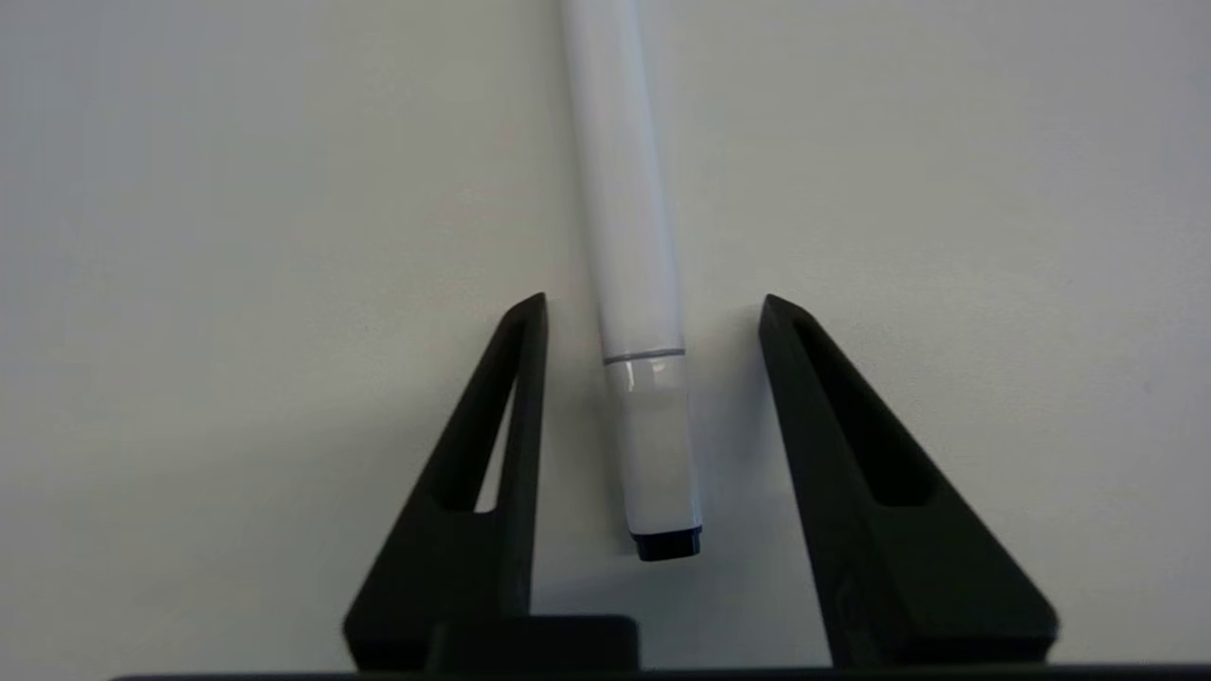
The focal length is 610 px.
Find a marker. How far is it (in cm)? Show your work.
Location: (616, 133)
Endpoints: (595, 282), (674, 272)
Size in the image = √((674 − 595)² + (282 − 272)²) = 80 px
Real size ≈ 1.6 cm
Distance = focal length × real size ÷ size in the image = 610 × 1.6 ÷ 80 = 12.2 cm
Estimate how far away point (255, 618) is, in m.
0.125
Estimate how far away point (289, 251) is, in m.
0.138
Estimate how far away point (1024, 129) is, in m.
0.144
